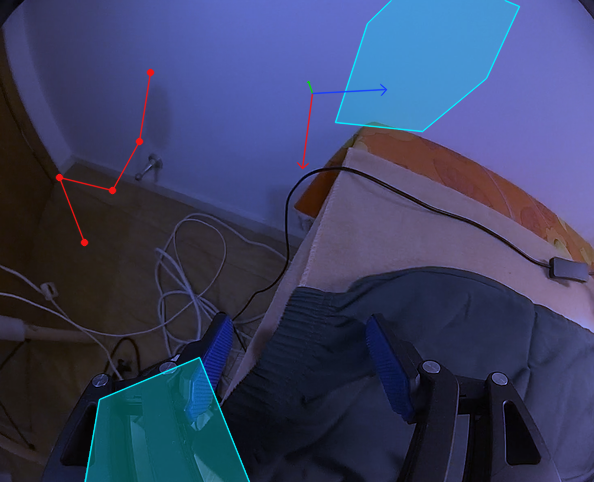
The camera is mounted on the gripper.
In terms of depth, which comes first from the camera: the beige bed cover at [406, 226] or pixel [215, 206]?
the beige bed cover at [406, 226]
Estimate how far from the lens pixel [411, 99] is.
22.6 cm
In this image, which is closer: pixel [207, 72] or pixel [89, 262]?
pixel [207, 72]
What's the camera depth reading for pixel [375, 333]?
9.4 cm
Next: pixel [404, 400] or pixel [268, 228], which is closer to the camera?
pixel [404, 400]
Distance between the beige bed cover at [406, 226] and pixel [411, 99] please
16.8 cm
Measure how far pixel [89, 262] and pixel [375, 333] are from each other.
75.8 cm
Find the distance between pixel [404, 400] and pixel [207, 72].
41.3 cm
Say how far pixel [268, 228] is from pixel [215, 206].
14.6 cm
